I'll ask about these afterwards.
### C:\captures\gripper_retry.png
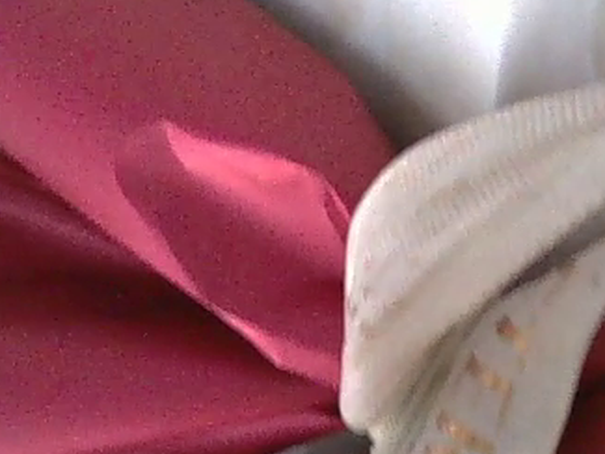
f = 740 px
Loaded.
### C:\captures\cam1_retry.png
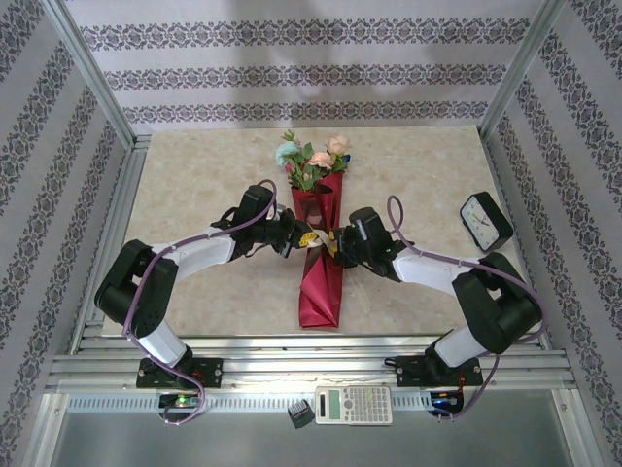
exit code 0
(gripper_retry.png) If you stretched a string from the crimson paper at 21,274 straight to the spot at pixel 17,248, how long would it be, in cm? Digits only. 0.7
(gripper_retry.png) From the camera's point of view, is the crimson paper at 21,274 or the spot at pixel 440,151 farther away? crimson paper at 21,274
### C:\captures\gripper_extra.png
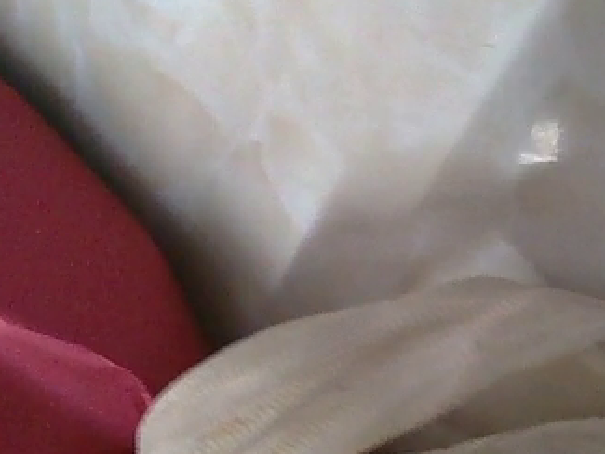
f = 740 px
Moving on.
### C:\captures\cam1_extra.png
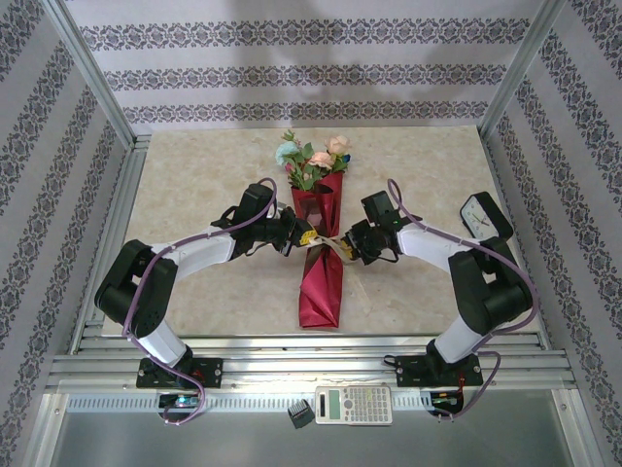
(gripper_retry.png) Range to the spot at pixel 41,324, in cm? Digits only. 12.3
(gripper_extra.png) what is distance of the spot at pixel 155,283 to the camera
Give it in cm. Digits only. 12.3
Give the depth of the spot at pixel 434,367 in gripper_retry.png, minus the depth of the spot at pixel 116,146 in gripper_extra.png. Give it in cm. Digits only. -3.2
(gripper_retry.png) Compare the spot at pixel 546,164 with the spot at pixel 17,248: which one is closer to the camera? spot at pixel 546,164
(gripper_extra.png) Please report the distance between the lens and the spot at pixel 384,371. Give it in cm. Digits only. 9.4
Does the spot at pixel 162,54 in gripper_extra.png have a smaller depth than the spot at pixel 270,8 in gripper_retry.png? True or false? true
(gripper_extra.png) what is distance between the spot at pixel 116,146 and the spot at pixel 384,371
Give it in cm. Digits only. 6.7
